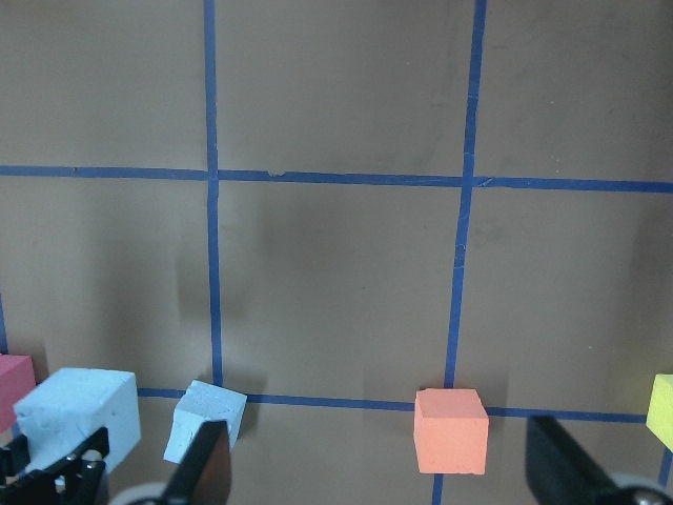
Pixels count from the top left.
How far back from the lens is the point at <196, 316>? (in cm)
~51.3 cm
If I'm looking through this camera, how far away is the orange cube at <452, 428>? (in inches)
~18.2 in
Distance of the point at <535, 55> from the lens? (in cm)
~43.4 cm
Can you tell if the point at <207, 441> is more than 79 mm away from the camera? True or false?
True
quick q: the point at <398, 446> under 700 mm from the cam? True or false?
True
